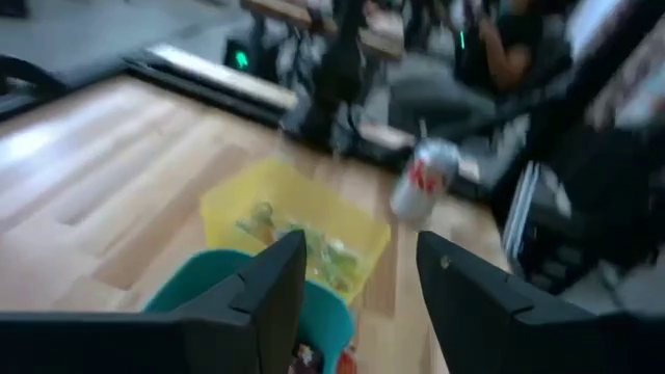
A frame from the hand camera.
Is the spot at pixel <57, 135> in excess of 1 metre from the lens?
No.
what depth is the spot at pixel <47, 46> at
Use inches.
Approximately 89.5 inches.
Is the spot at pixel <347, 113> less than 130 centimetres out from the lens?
Yes.
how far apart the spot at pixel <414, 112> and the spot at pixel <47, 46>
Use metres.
Approximately 2.500 metres.
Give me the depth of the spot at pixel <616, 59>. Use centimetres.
Approximately 46.0 centimetres.
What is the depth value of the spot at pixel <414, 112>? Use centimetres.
Approximately 198.2 centimetres.
